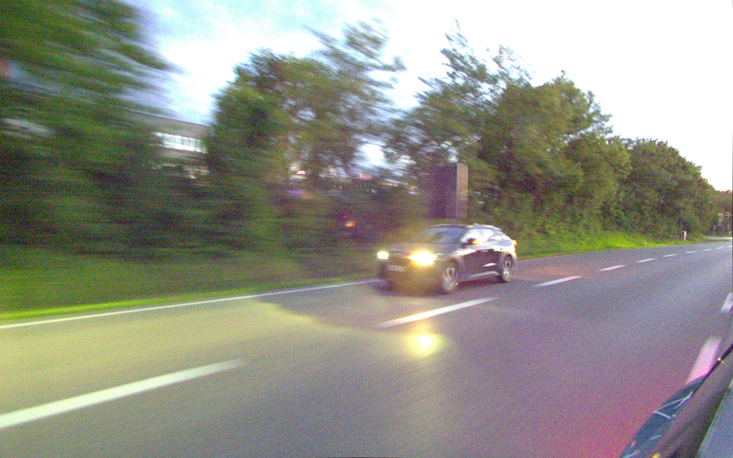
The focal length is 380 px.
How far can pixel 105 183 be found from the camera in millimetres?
12958

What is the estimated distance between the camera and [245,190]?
44.9 feet

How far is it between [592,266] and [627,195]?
1474 inches

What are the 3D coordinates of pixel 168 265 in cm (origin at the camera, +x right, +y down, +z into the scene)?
(-539, 110, 1057)

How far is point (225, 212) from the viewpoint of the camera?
1328 centimetres

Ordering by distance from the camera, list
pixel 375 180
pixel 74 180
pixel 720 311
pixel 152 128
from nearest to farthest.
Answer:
pixel 720 311 < pixel 74 180 < pixel 152 128 < pixel 375 180

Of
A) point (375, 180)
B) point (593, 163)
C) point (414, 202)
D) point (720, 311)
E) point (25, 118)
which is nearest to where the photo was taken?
point (720, 311)

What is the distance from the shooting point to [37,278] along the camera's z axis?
28.0ft

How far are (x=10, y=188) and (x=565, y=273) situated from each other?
16072mm

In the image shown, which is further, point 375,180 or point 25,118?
point 375,180

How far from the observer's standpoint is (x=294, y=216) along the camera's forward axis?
15112 mm

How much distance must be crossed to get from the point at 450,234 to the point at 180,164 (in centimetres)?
922

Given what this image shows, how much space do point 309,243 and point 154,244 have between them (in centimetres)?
529

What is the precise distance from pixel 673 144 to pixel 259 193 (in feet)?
218

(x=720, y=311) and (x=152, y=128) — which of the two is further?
(x=152, y=128)

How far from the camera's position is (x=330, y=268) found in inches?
518

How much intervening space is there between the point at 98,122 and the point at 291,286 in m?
8.64

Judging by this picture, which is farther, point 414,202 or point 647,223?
point 647,223

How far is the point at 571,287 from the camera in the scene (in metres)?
9.56

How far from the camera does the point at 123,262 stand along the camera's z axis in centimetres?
1052

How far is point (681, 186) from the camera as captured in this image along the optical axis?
50353 mm

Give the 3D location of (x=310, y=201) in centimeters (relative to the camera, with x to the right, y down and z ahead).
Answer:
(-206, -90, 1528)

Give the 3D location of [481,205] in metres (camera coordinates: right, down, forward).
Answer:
(7.86, -1.18, 24.92)
